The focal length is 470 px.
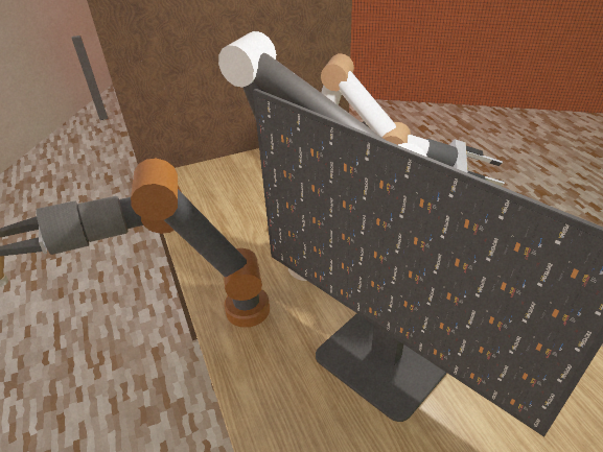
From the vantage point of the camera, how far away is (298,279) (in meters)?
1.10

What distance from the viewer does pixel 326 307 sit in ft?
3.38

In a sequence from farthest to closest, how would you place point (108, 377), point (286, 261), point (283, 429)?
1. point (108, 377)
2. point (286, 261)
3. point (283, 429)

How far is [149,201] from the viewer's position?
2.529 feet

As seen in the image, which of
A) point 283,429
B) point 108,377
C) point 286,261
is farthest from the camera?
point 108,377

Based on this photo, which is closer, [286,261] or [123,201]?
[123,201]

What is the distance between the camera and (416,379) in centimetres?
86.9

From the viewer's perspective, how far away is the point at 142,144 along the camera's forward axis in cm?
151.3

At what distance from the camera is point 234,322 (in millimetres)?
990

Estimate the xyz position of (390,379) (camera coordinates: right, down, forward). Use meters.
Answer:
(0.167, 0.288, 0.872)

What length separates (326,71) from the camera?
3.437 feet

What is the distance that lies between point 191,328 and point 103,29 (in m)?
1.24

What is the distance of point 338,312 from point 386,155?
47.1 cm

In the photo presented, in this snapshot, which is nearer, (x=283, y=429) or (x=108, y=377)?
(x=283, y=429)

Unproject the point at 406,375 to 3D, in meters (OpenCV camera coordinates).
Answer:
(0.197, 0.282, 0.877)

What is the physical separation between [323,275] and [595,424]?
1.780 ft

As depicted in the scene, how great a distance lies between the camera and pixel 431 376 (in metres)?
0.87

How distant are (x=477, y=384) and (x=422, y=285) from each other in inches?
7.36

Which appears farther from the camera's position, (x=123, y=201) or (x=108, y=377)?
(x=108, y=377)

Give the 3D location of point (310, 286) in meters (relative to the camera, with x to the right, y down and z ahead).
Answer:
(0.022, 0.139, 1.082)

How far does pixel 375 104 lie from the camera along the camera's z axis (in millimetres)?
1037

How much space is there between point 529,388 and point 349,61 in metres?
0.76

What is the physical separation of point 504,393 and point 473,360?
6.4 centimetres
